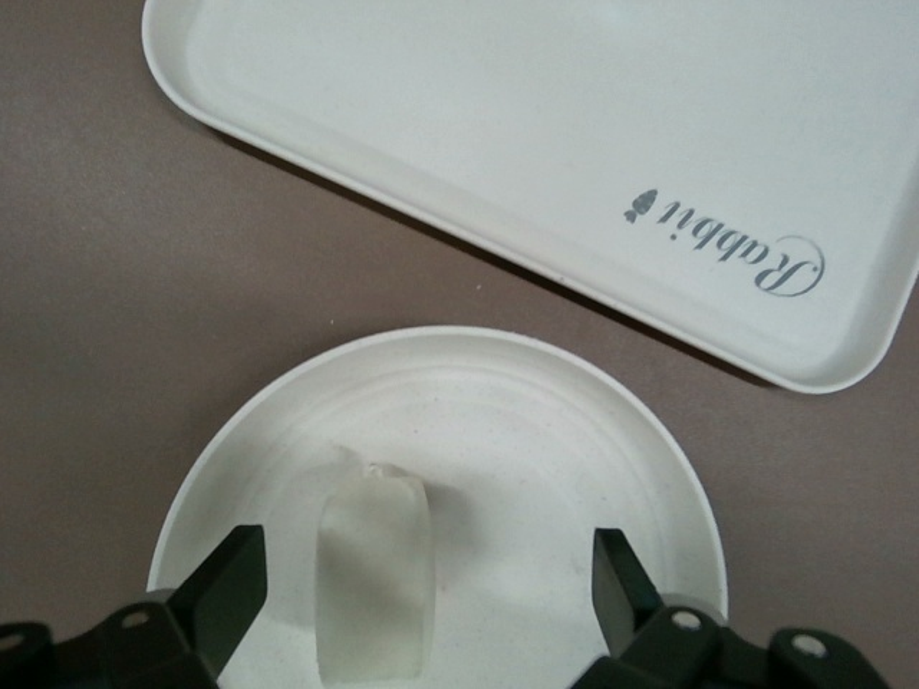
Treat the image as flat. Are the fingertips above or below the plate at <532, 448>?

below

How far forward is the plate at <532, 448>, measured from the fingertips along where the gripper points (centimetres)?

4.8 cm

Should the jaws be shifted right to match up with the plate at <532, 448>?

yes

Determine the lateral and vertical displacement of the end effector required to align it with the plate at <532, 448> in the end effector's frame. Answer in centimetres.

right: 3.6 cm, up: 2.1 cm

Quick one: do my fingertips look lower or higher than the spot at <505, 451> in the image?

lower

